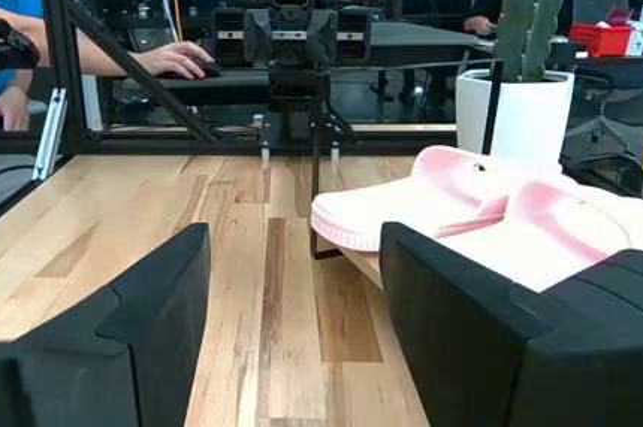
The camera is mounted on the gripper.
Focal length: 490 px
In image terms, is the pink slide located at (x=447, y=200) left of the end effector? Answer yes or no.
no
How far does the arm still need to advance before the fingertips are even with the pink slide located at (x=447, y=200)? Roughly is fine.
29 centimetres
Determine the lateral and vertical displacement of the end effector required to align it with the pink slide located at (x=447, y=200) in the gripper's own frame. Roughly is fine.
right by 16 centimetres / down by 13 centimetres
